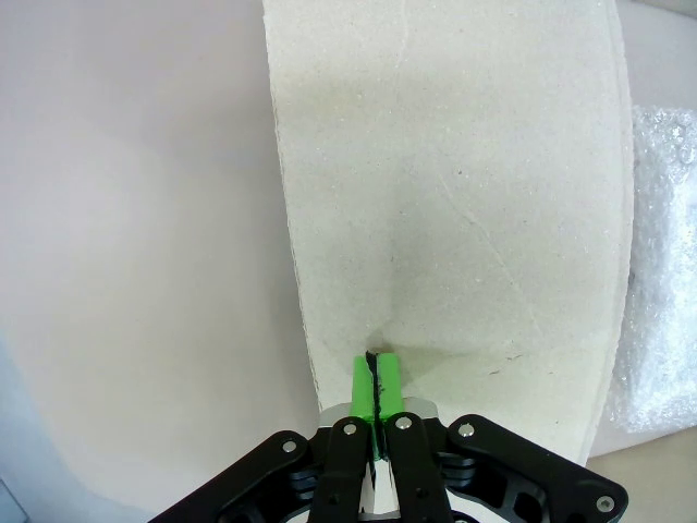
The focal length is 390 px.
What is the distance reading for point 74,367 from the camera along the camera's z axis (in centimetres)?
23.1

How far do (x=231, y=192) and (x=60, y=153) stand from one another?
0.12m

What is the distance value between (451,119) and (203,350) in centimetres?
19.0

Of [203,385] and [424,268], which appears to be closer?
[424,268]

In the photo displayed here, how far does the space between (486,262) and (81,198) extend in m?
0.23

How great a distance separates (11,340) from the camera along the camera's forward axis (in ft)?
0.74

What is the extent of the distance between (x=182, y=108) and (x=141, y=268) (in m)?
0.10

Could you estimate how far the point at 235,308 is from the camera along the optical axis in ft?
0.74

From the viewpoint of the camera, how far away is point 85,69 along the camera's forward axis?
186 millimetres

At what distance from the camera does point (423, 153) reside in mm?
135

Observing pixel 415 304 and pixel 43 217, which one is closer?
pixel 415 304

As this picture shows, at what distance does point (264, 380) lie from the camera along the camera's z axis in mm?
237

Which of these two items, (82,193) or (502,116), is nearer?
(502,116)

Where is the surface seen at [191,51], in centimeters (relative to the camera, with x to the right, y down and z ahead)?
(-8.4, -12.3, 18.9)

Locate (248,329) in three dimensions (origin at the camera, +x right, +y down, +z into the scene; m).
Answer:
(-0.054, 0.035, 0.228)

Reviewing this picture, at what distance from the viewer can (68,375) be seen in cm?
23.2

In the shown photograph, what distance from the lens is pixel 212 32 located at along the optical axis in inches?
7.35

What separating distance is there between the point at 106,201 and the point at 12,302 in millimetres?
120

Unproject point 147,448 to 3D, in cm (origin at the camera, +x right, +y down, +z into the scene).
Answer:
(-14.3, 13.2, 24.9)

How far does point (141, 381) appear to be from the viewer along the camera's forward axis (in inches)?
9.25

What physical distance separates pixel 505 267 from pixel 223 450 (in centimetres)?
22.1
